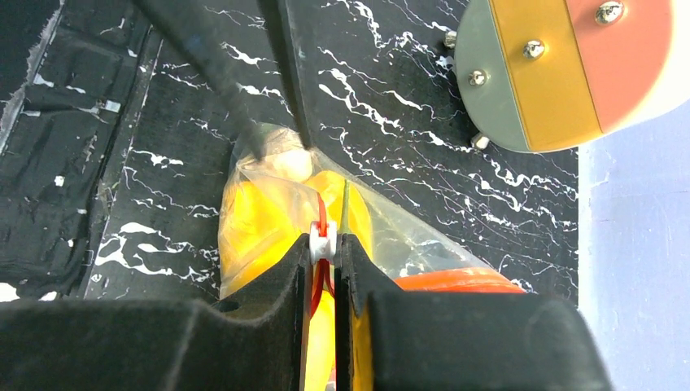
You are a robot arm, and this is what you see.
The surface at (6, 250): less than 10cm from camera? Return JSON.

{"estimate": false}

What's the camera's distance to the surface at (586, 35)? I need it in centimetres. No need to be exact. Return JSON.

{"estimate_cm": 35}

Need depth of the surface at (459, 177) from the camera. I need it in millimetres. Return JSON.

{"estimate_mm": 500}

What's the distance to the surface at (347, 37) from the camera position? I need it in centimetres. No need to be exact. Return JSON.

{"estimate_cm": 44}

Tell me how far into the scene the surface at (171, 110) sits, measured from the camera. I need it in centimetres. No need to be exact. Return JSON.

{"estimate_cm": 33}

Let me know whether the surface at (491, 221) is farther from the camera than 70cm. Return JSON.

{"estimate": false}

